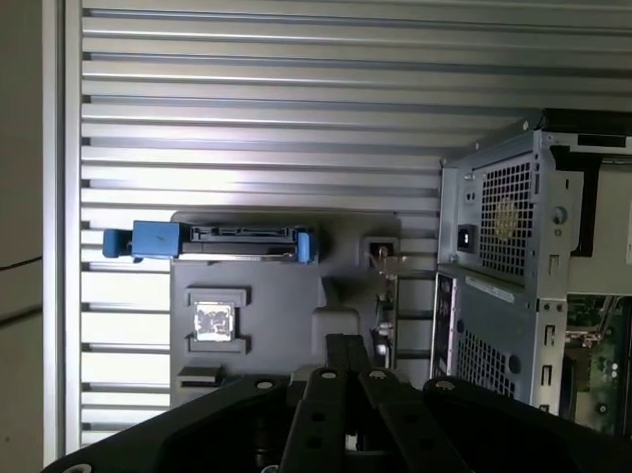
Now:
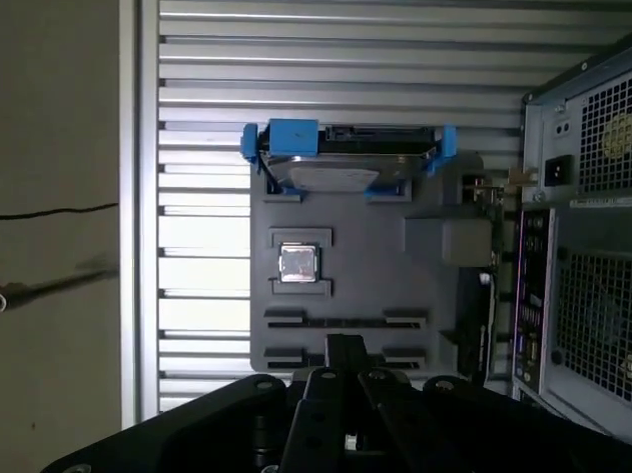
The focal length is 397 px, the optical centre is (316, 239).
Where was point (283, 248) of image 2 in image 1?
[199, 308]
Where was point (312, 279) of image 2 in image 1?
[228, 338]
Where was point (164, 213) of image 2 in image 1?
[88, 268]
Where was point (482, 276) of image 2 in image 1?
[379, 347]
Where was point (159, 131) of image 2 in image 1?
[82, 190]
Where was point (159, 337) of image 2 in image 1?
[82, 389]
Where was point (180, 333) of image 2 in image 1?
[103, 385]
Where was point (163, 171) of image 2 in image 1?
[87, 228]
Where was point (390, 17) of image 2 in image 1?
[309, 78]
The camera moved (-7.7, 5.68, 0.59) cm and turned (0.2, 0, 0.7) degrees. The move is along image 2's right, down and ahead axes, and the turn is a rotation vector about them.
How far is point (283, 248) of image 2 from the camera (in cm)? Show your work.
Same point in image 1: (199, 308)
Lens distortion: small
Without the rotation = (199, 308) rotated by (-0.2, 0, -0.7) degrees = (200, 311)
Disparity in x = 200 - 283 = -83 px
Pixels from centre = 200 - 316 = -116 px
Depth = (focal length * move right - pixels from centre * move ahead) / disparity = (397 * (-7.7) - (-116) * 0.59) / (-83) = (-3056.9 - (-68.44)) / (-83) = -2988.46 / (-83) = 36.0 cm
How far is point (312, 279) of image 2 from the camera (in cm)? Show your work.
Same point in image 1: (228, 338)
Lens distortion: small
Without the rotation = (228, 338) rotated by (-0.2, 0, -0.7) degrees = (229, 341)
Disparity in x = 229 - 312 = -83 px
Pixels from centre = 229 - 316 = -87 px
Depth = (focal length * move right - pixels from centre * move ahead) / disparity = (397 * (-7.7) - (-87) * 0.59) / (-83) = (-3056.9 - (-51.33)) / (-83) = -3005.57 / (-83) = 36.2 cm
